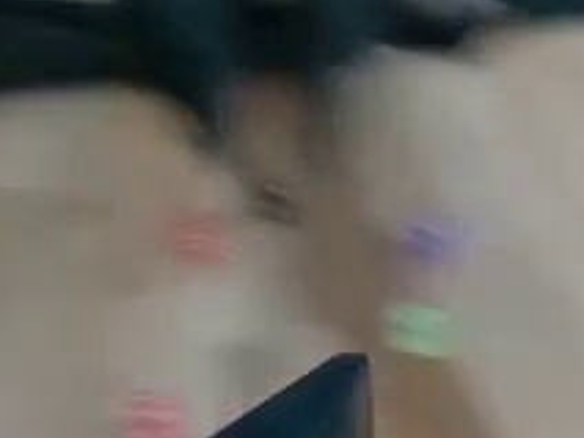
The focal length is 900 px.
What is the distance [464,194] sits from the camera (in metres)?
0.397

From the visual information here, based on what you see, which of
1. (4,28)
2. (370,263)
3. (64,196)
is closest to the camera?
(370,263)

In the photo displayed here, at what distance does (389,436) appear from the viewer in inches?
11.56

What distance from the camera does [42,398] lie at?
331 millimetres

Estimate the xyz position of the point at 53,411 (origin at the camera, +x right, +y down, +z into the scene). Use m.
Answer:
(-0.077, 0.065, 0.326)

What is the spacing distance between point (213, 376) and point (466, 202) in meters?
0.137

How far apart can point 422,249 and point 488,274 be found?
3.1cm

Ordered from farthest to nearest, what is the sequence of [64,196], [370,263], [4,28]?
[4,28], [64,196], [370,263]

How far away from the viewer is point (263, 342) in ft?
1.109

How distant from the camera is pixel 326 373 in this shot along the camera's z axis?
3.94 inches

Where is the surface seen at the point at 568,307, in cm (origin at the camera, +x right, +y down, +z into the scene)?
(10.6, 3.4, 33.0)

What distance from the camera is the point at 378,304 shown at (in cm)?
34.6

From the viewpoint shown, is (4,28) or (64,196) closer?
(64,196)

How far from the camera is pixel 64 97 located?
50.3 centimetres

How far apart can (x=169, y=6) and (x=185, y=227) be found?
146 millimetres

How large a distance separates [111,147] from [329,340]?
17.8 cm

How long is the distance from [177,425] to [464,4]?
0.179 m

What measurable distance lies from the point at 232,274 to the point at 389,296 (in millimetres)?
65

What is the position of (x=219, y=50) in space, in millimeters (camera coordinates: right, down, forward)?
(-19, -48, 268)

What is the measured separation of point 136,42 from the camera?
0.970 ft

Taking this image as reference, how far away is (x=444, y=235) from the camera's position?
375 mm

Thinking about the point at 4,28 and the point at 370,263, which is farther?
the point at 4,28
